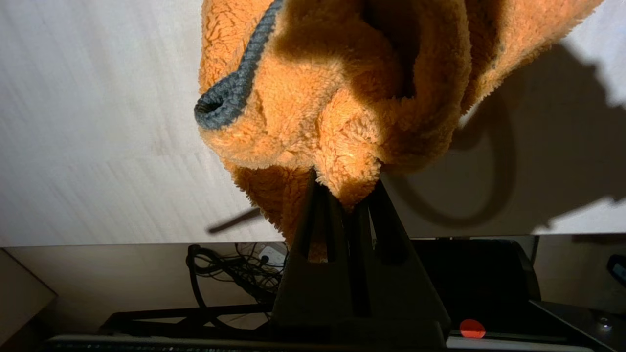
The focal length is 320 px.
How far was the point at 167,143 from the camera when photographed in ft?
0.634

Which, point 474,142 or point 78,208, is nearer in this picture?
point 474,142

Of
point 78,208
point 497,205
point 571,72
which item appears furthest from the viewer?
point 78,208

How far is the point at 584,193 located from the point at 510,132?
57mm

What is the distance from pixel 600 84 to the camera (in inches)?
5.65

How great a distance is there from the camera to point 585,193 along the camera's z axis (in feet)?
0.558

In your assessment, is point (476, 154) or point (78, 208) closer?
point (476, 154)

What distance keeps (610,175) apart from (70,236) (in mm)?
371

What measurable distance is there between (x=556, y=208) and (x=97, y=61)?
269 millimetres

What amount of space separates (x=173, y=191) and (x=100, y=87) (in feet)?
0.244

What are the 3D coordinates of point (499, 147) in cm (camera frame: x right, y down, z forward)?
(9.6, -1.7, 16.5)

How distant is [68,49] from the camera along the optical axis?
0.173 meters

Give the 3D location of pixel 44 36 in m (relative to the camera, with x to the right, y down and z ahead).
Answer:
(-0.148, -0.078, 0.172)

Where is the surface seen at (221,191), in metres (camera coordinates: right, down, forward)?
(-0.061, 0.007, 0.206)

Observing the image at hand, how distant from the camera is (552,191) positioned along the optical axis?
0.172 metres

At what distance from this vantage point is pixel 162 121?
186 mm

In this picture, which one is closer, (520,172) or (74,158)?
(520,172)

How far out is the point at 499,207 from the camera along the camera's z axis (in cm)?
18.4

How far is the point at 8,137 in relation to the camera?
21.2 cm

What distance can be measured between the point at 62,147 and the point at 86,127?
3.0 cm

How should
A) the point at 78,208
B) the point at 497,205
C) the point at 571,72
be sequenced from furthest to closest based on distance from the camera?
1. the point at 78,208
2. the point at 497,205
3. the point at 571,72

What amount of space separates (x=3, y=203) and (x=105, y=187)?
103mm

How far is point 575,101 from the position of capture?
0.149m
